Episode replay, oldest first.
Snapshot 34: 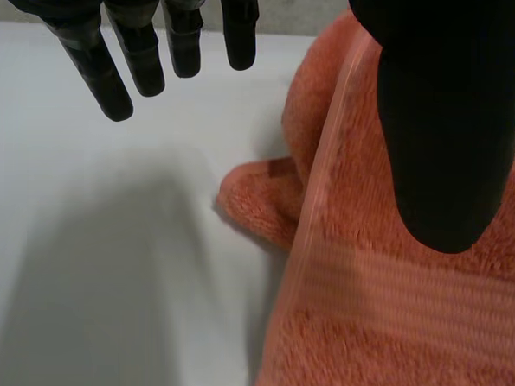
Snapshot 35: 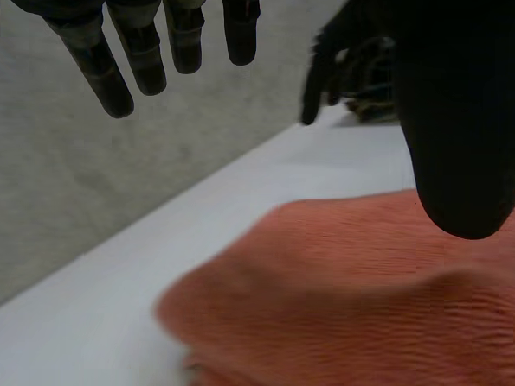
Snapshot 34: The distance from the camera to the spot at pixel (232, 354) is twenty-eight centimetres.
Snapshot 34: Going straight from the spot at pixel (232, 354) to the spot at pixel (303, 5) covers seventy centimetres.
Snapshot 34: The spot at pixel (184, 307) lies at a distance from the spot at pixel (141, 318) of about four centimetres.
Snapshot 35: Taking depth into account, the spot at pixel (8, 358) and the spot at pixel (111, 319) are thirteen centimetres apart.
